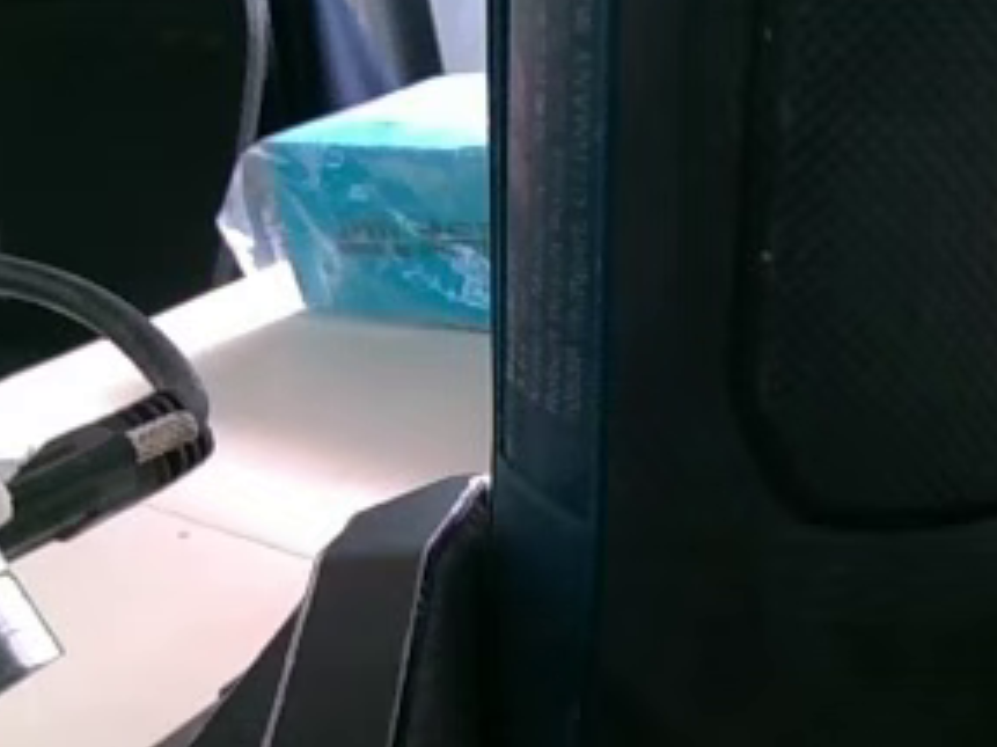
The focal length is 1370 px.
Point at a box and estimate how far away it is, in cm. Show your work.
Position in the image: (373, 192)
Opposite edges: (356, 109), (356, 314)
Apparent size = 314 - 109 = 205 px
Real size: about 10.2 cm
Depth = focal length * real size / apparent size = 1370 * 10.2 / 205 = 68.2 cm
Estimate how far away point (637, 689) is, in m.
0.07
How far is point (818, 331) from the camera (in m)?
0.07
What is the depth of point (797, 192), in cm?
6.5
